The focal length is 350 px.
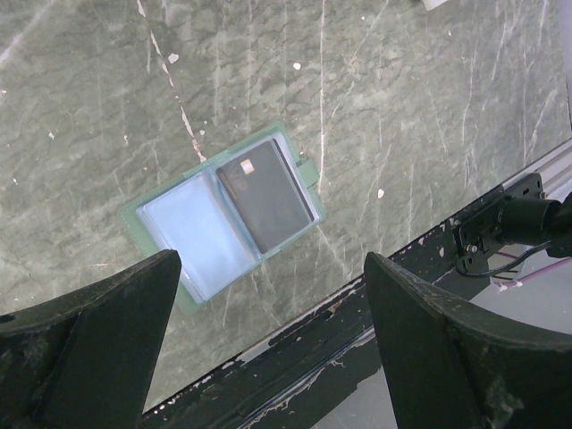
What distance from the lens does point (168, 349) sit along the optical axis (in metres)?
0.290

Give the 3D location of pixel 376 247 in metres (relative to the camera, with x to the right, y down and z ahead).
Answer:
(0.102, 0.034, 0.389)

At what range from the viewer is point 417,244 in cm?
41.9

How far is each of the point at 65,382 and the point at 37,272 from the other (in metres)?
0.213

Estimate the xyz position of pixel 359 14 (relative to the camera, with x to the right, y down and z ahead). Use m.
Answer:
(0.076, -0.205, 0.352)

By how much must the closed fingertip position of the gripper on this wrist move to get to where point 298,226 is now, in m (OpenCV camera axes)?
(0.011, -0.010, 0.175)

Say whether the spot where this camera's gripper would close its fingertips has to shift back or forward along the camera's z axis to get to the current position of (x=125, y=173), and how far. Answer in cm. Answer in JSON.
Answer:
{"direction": "forward", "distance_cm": 11.4}

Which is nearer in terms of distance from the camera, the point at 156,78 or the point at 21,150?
the point at 21,150

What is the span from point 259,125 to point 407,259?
9.25 inches

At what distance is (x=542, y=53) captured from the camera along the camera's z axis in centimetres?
51.4

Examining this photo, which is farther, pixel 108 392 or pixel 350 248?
pixel 350 248

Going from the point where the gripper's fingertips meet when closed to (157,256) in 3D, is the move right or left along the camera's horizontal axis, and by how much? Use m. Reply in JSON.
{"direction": "left", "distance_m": 0.049}

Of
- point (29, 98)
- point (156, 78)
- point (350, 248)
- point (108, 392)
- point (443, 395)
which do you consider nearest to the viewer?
point (443, 395)

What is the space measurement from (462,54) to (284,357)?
414 mm

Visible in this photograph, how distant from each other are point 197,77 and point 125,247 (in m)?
0.147

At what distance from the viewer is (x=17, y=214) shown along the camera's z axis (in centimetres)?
23.4

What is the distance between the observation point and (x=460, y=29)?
0.425 meters

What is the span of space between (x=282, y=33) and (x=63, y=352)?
1.031ft

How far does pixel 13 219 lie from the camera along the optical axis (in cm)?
23.3

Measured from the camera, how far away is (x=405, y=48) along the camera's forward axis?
385 mm

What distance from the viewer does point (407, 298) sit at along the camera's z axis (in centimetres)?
9.9

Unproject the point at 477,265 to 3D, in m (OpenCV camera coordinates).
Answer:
(0.259, 0.066, 0.467)

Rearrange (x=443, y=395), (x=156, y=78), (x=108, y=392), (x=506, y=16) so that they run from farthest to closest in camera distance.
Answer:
(x=506, y=16), (x=156, y=78), (x=108, y=392), (x=443, y=395)

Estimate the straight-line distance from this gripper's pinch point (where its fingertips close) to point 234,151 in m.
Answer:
0.176

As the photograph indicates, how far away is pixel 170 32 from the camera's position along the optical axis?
10.62 inches

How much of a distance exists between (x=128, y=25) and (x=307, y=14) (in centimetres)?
16.0

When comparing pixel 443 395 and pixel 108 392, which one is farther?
pixel 108 392
